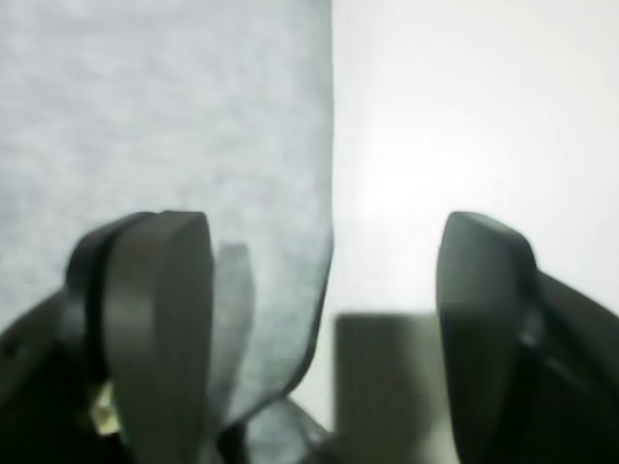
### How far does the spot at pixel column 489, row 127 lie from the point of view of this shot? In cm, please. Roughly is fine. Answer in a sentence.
The spot at pixel column 489, row 127 lies at roughly 14 centimeters from the camera.

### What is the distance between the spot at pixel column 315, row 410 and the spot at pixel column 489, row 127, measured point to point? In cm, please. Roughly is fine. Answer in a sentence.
From the spot at pixel column 315, row 410 to the spot at pixel column 489, row 127 it is 8 centimeters.

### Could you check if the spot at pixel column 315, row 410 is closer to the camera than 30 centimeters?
Yes.

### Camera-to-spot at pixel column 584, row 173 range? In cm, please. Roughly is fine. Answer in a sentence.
The spot at pixel column 584, row 173 is at a depth of 14 centimeters.

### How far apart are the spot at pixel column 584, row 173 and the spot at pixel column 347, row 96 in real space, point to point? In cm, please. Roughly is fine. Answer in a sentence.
The distance from the spot at pixel column 584, row 173 to the spot at pixel column 347, row 96 is 6 centimeters.

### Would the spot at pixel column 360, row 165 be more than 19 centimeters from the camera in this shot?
No.

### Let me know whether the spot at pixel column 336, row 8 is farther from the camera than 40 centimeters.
No.

